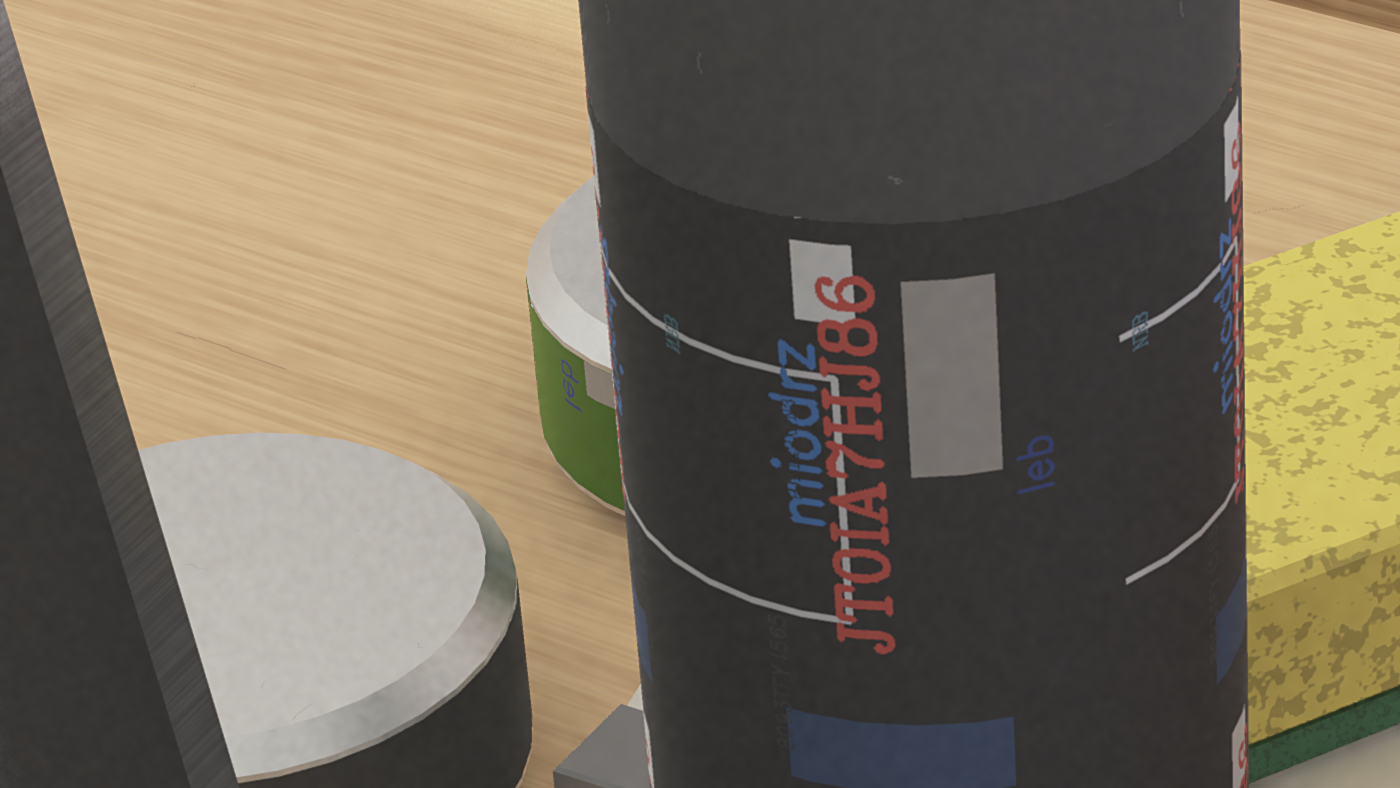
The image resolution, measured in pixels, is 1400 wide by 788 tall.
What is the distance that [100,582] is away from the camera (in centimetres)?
57.8

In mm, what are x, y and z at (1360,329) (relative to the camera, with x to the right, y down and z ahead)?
(99, -10, 724)

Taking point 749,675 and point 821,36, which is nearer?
point 821,36

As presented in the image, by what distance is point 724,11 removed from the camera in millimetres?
523

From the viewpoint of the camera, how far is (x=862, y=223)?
53.1 centimetres

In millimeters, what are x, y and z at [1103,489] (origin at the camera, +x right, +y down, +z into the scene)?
(46, 11, 555)

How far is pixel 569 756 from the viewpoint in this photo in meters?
0.675

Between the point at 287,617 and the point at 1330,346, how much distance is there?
0.531 ft

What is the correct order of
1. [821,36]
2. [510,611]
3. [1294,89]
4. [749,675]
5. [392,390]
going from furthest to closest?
[1294,89]
[392,390]
[510,611]
[749,675]
[821,36]

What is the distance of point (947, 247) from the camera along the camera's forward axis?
532 mm

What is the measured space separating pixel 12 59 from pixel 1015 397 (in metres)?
0.122

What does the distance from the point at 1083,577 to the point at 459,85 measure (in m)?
0.342

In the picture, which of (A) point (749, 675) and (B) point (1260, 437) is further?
(B) point (1260, 437)

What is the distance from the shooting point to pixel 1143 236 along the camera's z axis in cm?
54.2

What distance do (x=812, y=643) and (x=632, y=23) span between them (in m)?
0.079

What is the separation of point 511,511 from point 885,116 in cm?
24.7

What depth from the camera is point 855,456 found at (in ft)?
1.798

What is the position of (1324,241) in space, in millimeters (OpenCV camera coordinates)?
(96, -24, 746)

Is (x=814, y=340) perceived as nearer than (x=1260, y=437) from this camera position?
Yes

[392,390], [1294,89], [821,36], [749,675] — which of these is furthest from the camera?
[1294,89]

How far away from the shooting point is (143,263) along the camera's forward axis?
0.835 metres

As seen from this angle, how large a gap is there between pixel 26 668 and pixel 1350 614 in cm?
20.5

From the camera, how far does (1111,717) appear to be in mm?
573
